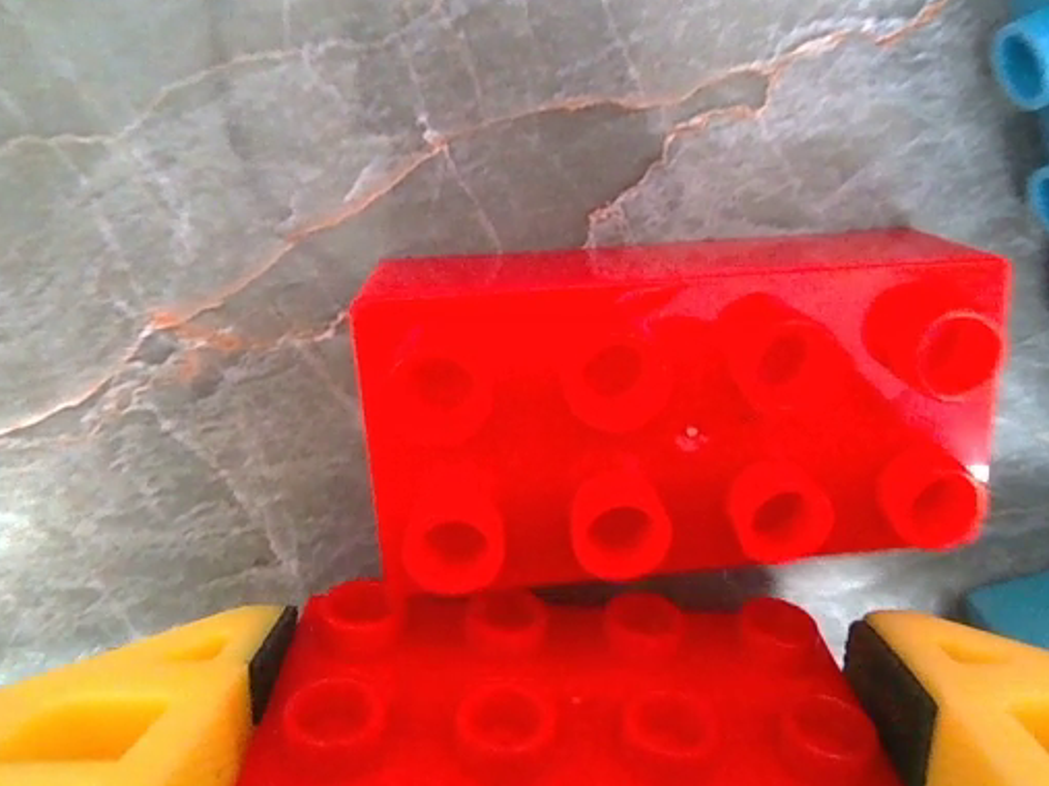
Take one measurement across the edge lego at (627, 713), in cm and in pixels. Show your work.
Real span ≈ 5.8 cm
Endpoints: (267, 713), (861, 713)
Span in the image = 861 − 267 = 594 px
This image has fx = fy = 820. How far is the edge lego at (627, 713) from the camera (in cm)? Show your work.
Depth = focal length × real span ÷ span in the image = 820 × 5.8 ÷ 594 = 8.0 cm
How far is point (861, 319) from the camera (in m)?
0.08
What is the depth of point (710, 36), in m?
0.09
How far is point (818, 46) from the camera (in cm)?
8.9
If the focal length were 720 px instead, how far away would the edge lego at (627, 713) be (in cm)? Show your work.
Depth = focal length × real span ÷ span in the image = 720 × 5.8 ÷ 594 = 7.0 cm
